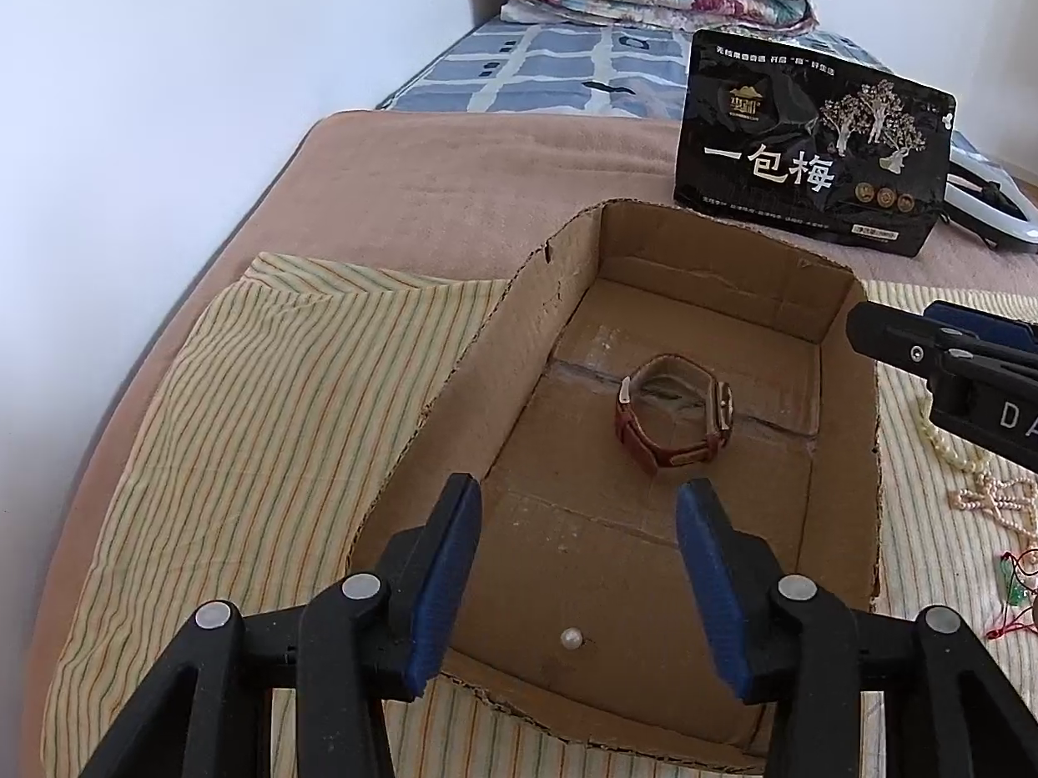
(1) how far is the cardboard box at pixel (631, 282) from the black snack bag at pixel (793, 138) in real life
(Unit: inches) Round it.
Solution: about 7 in
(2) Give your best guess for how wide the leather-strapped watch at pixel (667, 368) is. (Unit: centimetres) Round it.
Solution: about 6 cm
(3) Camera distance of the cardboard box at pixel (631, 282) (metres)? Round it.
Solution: about 0.33 m
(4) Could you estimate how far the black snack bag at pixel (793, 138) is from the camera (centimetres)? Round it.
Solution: about 36 cm
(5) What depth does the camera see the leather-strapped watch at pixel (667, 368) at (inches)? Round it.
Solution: about 10 in
